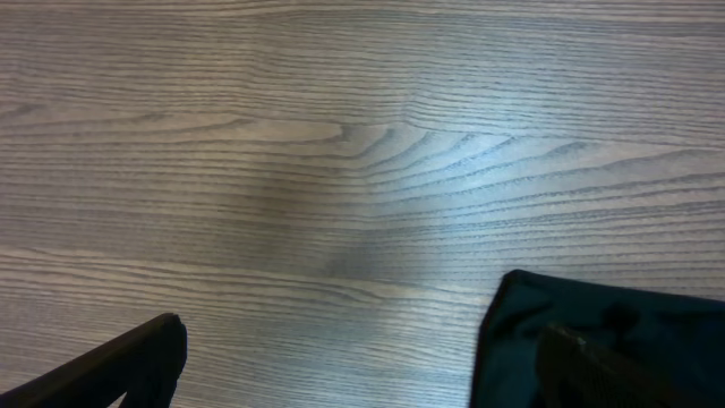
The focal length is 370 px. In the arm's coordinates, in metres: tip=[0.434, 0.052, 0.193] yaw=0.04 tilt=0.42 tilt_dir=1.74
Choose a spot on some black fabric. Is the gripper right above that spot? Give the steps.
Black fabric: pixel (663, 329)
Spot straight below the gripper: (376, 238)
Error right in the image ≈ 0.223 m
Error up in the image ≈ -0.066 m
Image right, in the arm's axes = (cos(yaw), sin(yaw)) = (cos(0.04), sin(0.04)) = (0.999, 0.040)
Image up, in the arm's axes = (-sin(yaw), cos(yaw)) = (-0.040, 0.999)
Move = error right * image right + error up * image up = 0.223 * (0.999, 0.040) + (-0.066) * (-0.040, 0.999) = (0.225, -0.057) m
Target = tip + move = (0.434, 0.052) + (0.225, -0.057) = (0.659, -0.005) m
Distance to move = sqrt(0.225^2 + (-0.057)^2) = 0.232 m
Lined up (within 0.02 m)? 0.232 >= 0.02, so no
